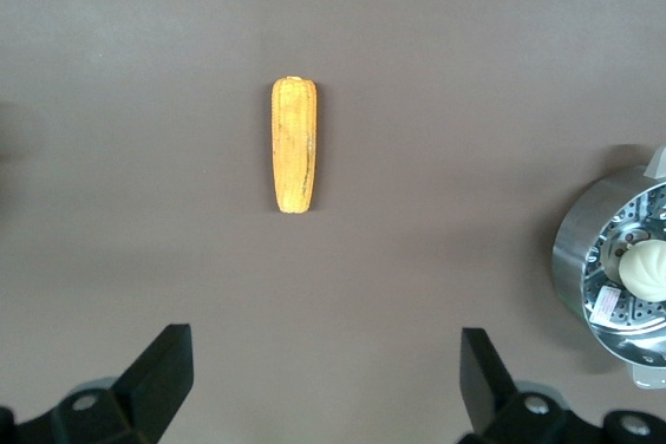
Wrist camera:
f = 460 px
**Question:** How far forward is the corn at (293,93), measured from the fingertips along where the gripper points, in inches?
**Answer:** Still 13.6 inches.

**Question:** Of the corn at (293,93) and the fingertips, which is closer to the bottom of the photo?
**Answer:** The fingertips are nearer the bottom of the photo than the corn at (293,93).

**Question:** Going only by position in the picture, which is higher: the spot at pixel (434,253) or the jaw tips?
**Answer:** In the picture, the spot at pixel (434,253) appears higher than the jaw tips.

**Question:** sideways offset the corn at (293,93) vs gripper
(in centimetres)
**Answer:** 5.9 centimetres left to line up with the corn at (293,93).

